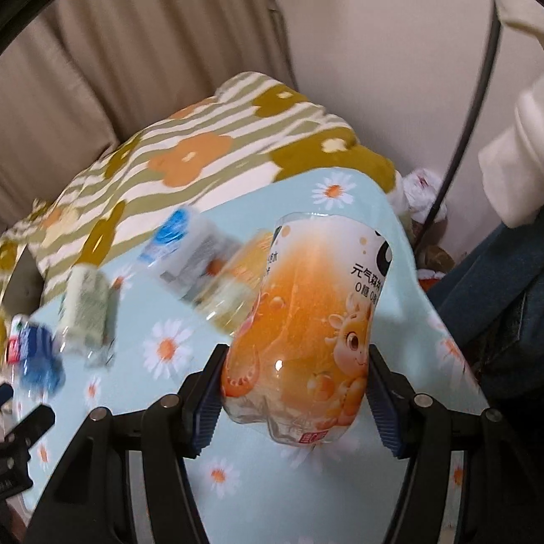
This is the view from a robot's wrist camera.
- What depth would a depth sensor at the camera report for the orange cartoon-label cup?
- about 8.1 centimetres
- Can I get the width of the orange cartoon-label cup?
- about 4.8 centimetres
